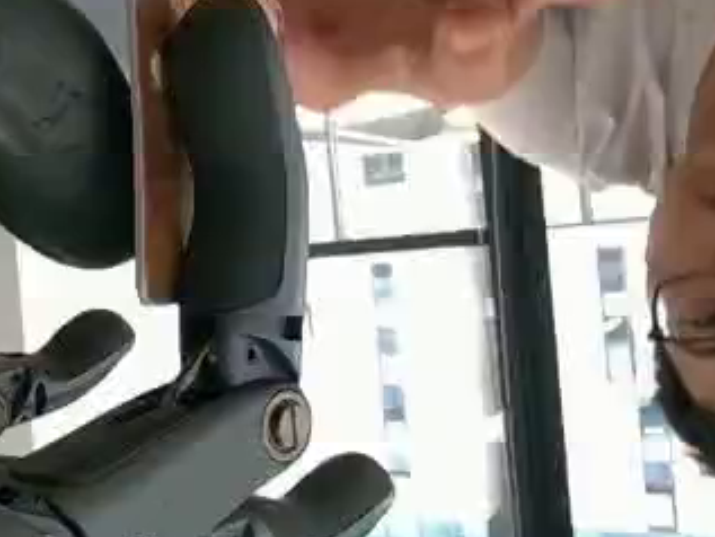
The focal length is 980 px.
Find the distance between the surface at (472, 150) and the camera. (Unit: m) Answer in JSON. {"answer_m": 3.866}
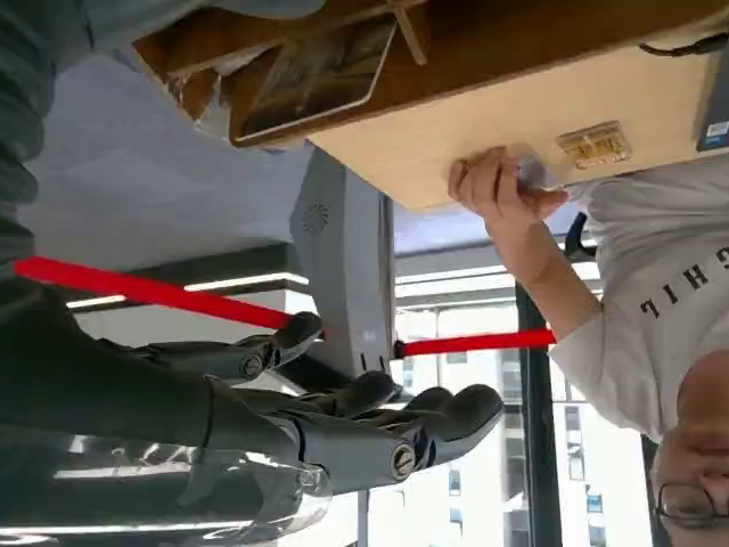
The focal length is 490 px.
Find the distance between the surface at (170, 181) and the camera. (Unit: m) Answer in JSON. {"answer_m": 2.531}
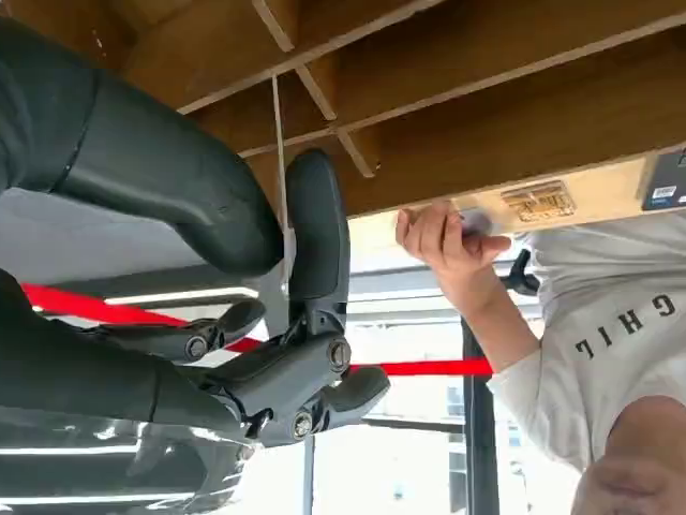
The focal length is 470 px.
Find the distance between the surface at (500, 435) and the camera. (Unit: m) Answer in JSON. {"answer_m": 3.488}
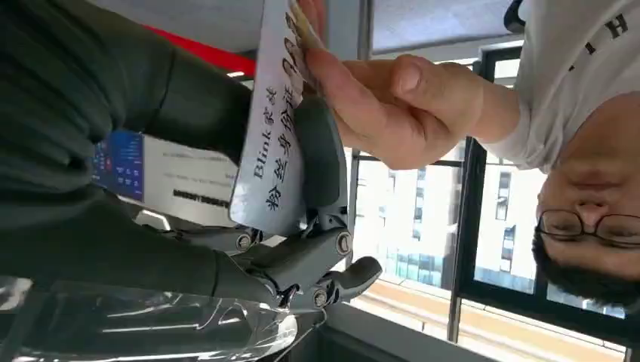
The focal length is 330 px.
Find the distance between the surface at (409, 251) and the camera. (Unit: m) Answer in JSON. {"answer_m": 4.004}
